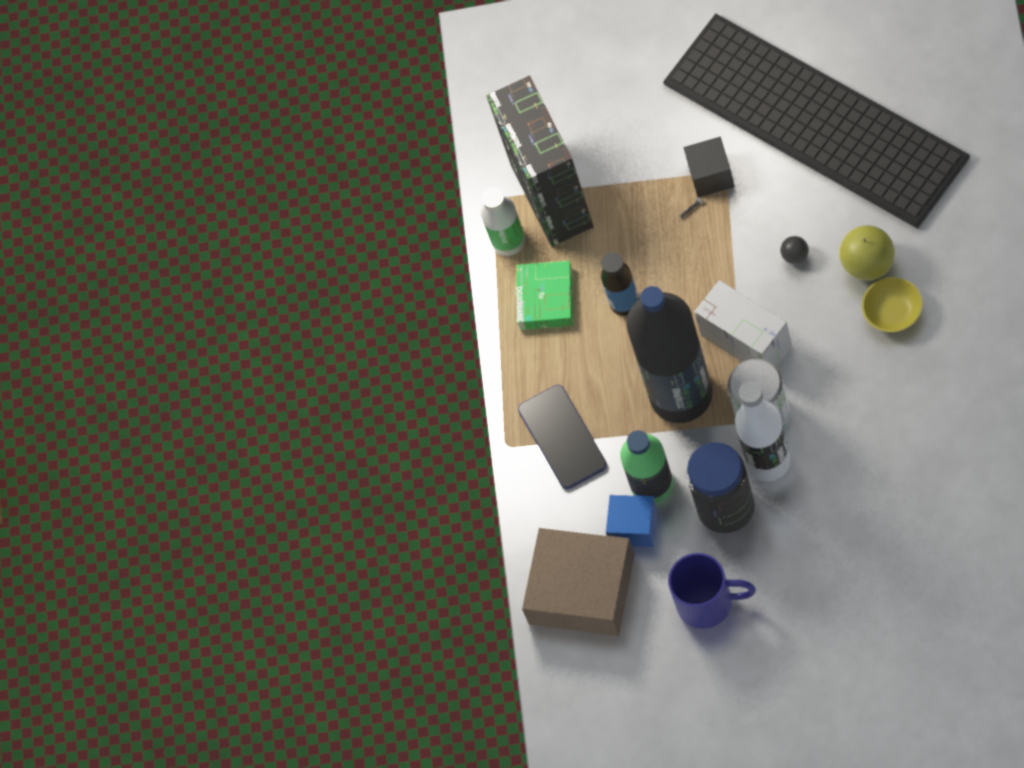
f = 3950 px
depth of the bottle located at (646, 466)
Use meters. Answer in a sentence. -> Looking through the camera, the bottle located at (646, 466) is about 5.25 m away.
From the camera, how far is pixel (522, 240), in meters? Tell me briefly. -> Pixel (522, 240) is at a depth of 5.53 m.
Determine whether pixel (756, 67) or pixel (443, 145) is closer to the camera. Tell me briefly. -> Depth-wise, of pixel (756, 67) and pixel (443, 145), the nearer is pixel (756, 67).
How far into the scene is the mug located at (704, 590), counting from the camera, in meters? Answer in a sentence. -> The mug located at (704, 590) has a depth from the camera of 5.28 m.
Report the point-to-point distance between pixel (443, 145) and pixel (455, 202). Use meters. Answer in a sentence. -> Taking depth into account, pixel (443, 145) and pixel (455, 202) are 0.11 m apart.
ok so the jar located at (720, 487) and pixel (302, 349), which one is further away from the camera in this shot
Answer in a sentence. -> Comparing how far the jar located at (720, 487) and pixel (302, 349) are from the camera, the farther is pixel (302, 349).
